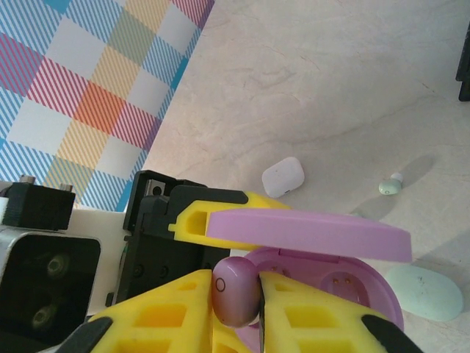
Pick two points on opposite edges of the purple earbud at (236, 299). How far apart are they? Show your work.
Physical size ≈ 2.0 cm
Endpoints: (236, 257), (236, 327)
Size in pixels = 327 − 257 = 70 px
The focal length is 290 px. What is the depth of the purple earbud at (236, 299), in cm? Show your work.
Distance = focal length × physical size ÷ size in pixels = 290 × 2.0 ÷ 70 = 8.3 cm
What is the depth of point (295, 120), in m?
0.43
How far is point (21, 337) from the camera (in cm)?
9.3
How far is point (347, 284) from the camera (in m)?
0.10
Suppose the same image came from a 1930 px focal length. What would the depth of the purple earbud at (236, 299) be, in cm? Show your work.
Distance = focal length × physical size ÷ size in pixels = 1930 × 2.0 ÷ 70 = 55.1 cm
